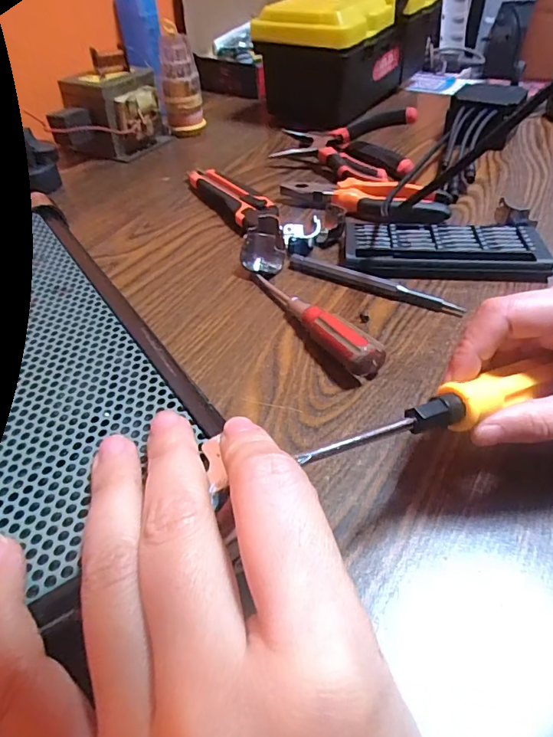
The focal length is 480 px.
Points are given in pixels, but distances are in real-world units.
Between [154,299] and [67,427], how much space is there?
0.735 feet

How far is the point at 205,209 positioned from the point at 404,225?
7.51 inches

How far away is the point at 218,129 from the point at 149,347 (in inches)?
22.54

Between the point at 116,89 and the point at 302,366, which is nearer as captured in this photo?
the point at 302,366

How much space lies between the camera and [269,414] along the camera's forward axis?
0.278 metres

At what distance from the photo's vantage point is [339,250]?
0.411m

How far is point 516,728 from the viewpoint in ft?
0.560

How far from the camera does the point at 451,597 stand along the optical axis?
0.204m

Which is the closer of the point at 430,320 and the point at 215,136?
the point at 430,320

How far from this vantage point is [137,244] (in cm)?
42.2

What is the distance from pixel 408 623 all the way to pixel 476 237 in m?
0.309

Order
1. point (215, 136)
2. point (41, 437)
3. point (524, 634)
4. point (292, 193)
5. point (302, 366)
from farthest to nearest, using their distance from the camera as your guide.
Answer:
point (215, 136)
point (292, 193)
point (302, 366)
point (524, 634)
point (41, 437)

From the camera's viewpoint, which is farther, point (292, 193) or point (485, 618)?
point (292, 193)

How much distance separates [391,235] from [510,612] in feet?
0.959

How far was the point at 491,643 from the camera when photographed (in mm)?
191

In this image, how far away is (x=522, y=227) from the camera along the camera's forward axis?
1.318ft

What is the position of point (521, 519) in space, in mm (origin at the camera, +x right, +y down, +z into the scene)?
(116, 72, 227)

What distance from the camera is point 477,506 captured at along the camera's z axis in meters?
0.234

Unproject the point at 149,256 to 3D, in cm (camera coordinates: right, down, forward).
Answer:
(-10.8, -9.6, 40.7)

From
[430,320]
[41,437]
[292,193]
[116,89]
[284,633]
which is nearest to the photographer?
[284,633]

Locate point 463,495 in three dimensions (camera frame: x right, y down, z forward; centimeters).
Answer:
(9.3, 6.3, 23.8)

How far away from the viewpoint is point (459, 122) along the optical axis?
1.705 feet

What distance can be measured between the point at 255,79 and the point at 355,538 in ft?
2.436
